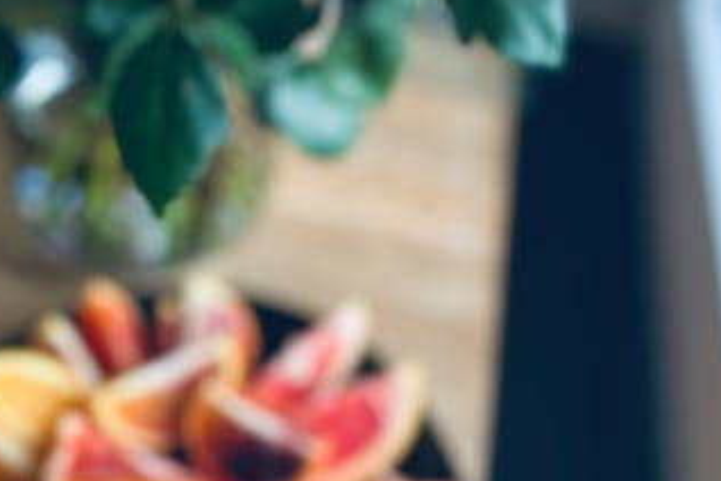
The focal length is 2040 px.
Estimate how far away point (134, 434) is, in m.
0.71
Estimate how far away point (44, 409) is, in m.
0.70
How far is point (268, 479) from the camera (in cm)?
70.4
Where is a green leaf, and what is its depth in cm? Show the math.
Pixel: (168, 114)
Edges: (164, 207), (171, 28)
Apparent span = √((171 - 164)² + (207 - 28)²) = 179 px
True span ≈ 5.1 cm
Distance from the camera = focal length × true span / apparent span = 2040 × 5.1 / 179 = 58.1 cm
